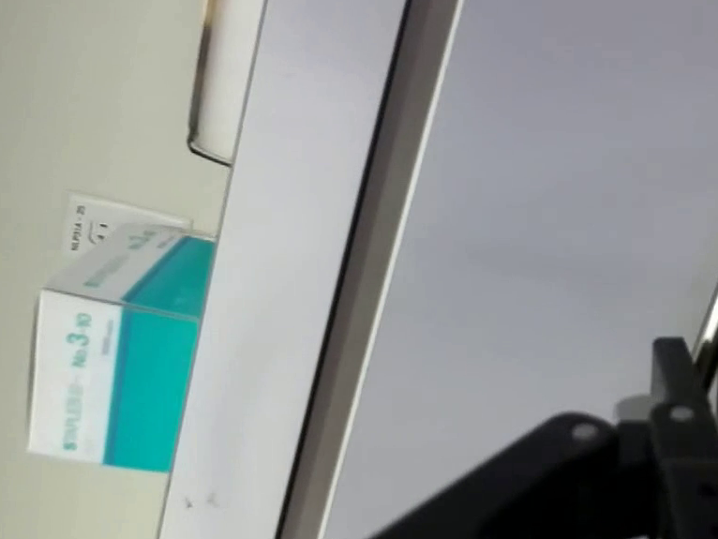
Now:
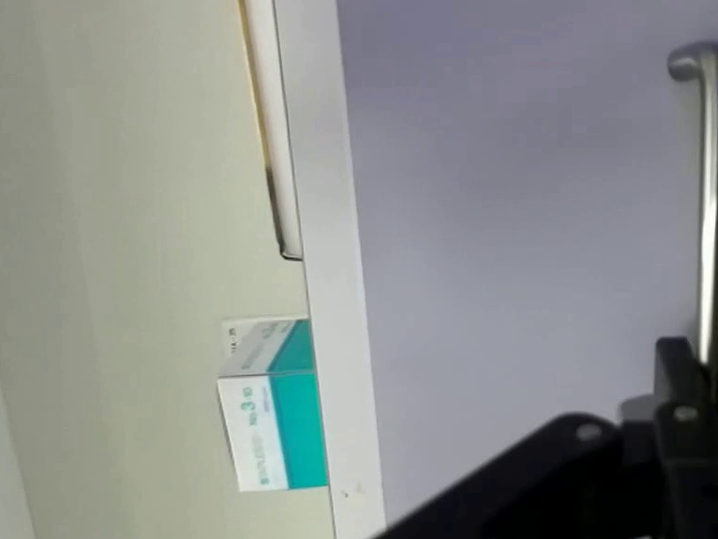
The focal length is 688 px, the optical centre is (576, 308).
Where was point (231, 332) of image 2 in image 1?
[79, 210]
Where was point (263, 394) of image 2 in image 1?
[107, 329]
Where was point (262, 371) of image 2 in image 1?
[115, 298]
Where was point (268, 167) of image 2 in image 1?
[208, 24]
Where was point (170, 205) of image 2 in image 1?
[49, 37]
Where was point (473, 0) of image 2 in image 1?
out of view
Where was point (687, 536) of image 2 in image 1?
on the gripper
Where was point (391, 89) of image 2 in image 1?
out of view
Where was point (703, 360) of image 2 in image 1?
moved
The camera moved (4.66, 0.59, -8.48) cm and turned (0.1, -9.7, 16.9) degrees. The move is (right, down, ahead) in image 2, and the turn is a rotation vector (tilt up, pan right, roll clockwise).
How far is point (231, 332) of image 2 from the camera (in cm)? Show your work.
In image 1: (79, 210)
Lens distortion: small
Corrected for the turn = (79, 210) rotated by (-0.1, 9.7, -16.9) degrees = (231, 339)
Shift in y = 339 - 332 = 7 px, too small to triangulate
Depth ≈ 91.0 cm
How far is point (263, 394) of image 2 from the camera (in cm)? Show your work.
In image 1: (107, 329)
Lens distortion: small
Corrected for the turn = (107, 329) rotated by (-0.1, 9.7, -16.9) degrees = (283, 436)
Shift in y = 436 - 394 = 42 px
Pixels from centre = 436 - 308 = 128 px
Depth = (focal length × move down - pixels from centre × move ahead) / shift = (688 × 0.59 - 128 × (-8.48)) / 42 = (405.92 - (-1085.44)) / 42 = 1491.36 / 42 = 35.5 cm
